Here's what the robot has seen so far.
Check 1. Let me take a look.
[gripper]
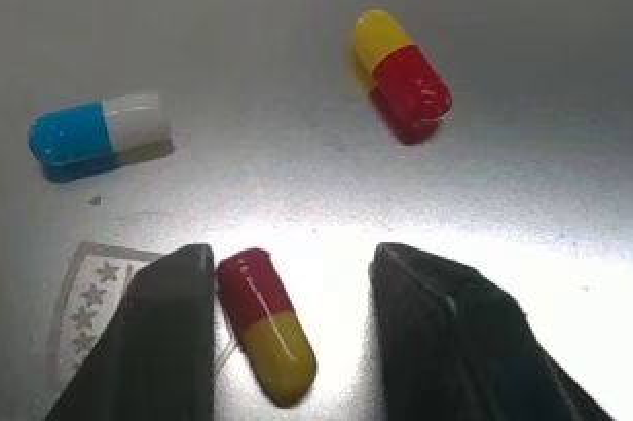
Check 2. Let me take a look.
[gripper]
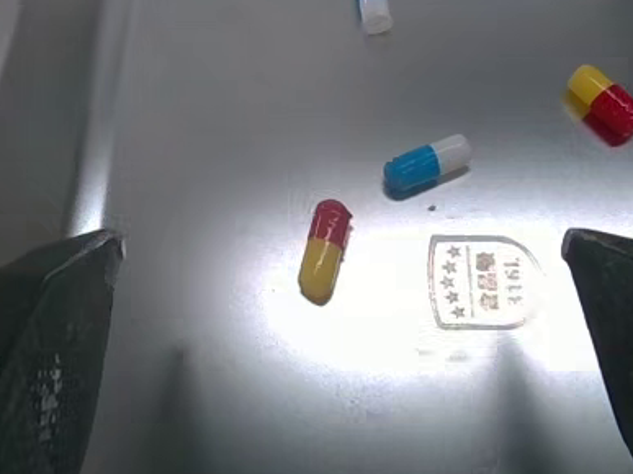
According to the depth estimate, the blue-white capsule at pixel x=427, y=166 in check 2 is 13.4 cm from the camera.
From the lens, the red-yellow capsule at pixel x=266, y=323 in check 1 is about 9.8 cm away.
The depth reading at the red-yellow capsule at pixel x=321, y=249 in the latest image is 13.3 cm.
